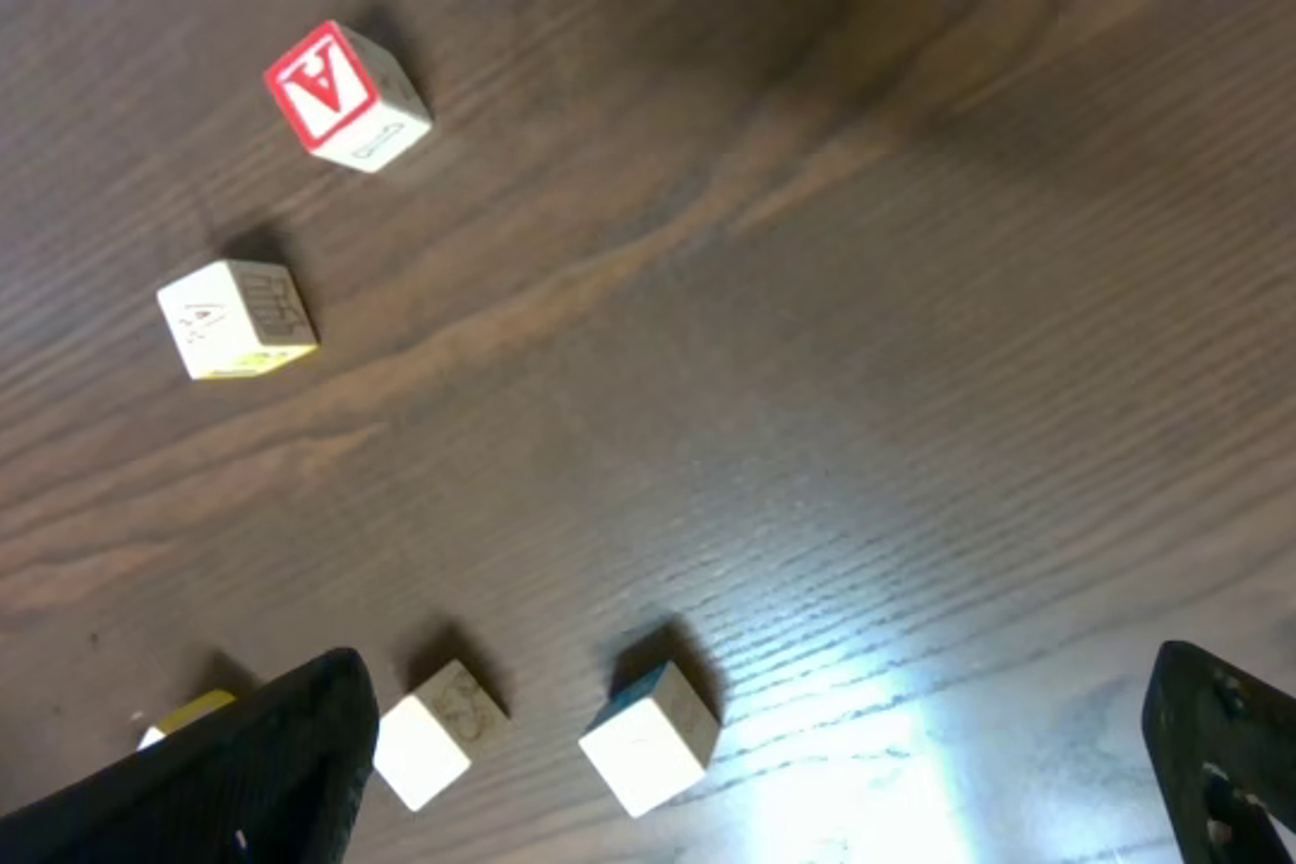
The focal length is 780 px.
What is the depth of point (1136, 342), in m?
0.232
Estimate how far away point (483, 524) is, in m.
0.275
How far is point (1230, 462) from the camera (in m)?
0.231
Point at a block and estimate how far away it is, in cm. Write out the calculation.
Pixel: (646, 742)
Endpoints: (604, 776), (703, 704)
Span in the image = sqrt((703 - 604)^2 + (776 - 704)^2) = 122 px
Real span ≈ 3.8 cm
Distance = focal length * real span / span in the image = 780 * 3.8 / 122 = 24.3 cm
